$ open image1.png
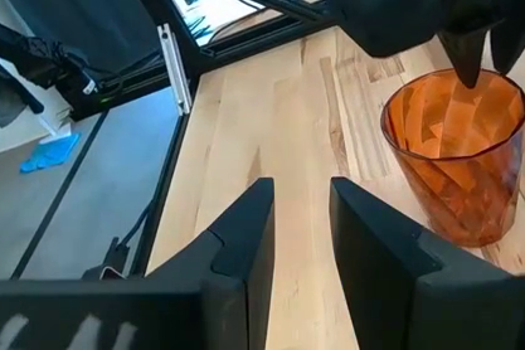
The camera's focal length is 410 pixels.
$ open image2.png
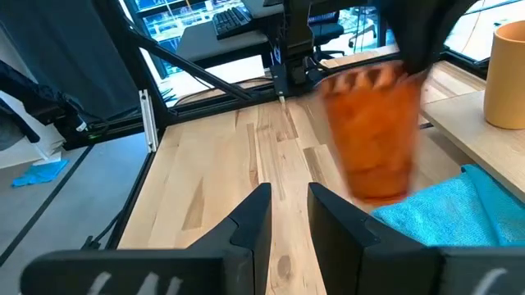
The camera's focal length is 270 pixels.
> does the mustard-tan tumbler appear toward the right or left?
right
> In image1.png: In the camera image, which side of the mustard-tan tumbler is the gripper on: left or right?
left
